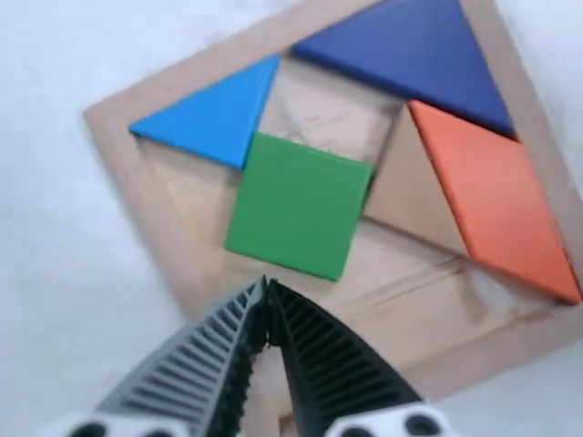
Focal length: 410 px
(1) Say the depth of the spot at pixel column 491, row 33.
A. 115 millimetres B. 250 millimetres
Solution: A. 115 millimetres
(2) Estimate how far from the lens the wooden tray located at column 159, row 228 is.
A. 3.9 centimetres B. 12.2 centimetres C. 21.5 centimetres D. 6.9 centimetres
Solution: B. 12.2 centimetres
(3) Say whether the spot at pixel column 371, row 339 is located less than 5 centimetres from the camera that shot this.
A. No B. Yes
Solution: A. No
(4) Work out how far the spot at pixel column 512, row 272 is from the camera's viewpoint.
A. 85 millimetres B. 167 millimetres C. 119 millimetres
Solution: C. 119 millimetres
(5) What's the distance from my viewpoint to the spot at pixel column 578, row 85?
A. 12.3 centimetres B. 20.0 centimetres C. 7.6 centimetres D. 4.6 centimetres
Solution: A. 12.3 centimetres
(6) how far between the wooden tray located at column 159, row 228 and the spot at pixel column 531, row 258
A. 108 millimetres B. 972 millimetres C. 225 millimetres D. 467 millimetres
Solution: A. 108 millimetres
